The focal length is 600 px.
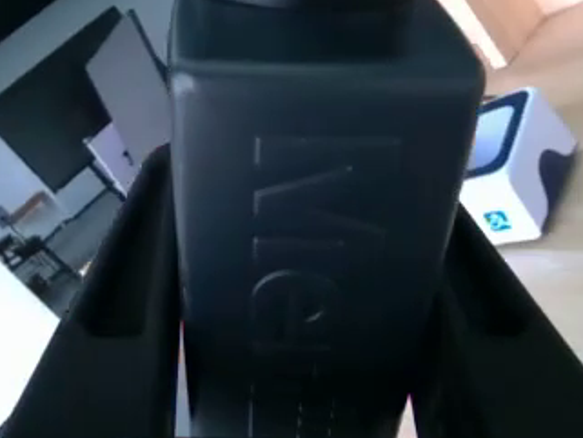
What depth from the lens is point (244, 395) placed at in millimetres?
92

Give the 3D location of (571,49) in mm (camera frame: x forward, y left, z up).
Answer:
(621, -285, 174)

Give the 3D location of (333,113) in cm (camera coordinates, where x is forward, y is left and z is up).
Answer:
(6.5, -0.5, 1.2)

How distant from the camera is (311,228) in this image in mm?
74

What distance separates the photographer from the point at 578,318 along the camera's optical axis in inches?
14.28

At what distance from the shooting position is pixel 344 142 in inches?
2.66

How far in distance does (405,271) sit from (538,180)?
0.384 meters

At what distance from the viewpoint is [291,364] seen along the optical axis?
0.089 m

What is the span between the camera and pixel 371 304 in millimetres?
82

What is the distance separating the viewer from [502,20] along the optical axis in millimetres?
696

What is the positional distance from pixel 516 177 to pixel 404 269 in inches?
14.06

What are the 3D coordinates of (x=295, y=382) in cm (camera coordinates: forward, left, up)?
(9.1, 0.0, -2.4)

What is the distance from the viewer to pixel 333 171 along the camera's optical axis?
0.069 meters

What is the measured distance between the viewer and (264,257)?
0.076 m

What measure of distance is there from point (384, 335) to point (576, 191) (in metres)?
0.412
